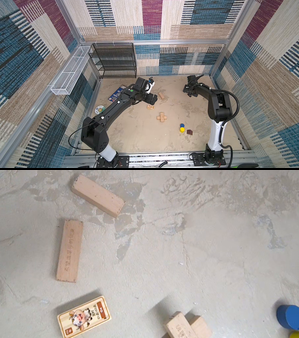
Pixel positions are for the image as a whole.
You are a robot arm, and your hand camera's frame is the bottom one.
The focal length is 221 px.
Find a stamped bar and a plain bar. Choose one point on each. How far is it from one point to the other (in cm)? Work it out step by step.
Stamped bar: pixel (69, 250), depth ≈ 28.3 cm
Plain bar: pixel (97, 200), depth ≈ 30.8 cm
Difference across the image ≈ 7.2 cm
Depth difference = 30.8 - 28.3 = 2.5 cm
Total distance = √(difference across the image² + depth difference²) = √(7.2² + 2.5²) = 7.6 cm
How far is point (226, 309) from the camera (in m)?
0.307
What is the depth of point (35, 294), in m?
0.277
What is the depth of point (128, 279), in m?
0.299
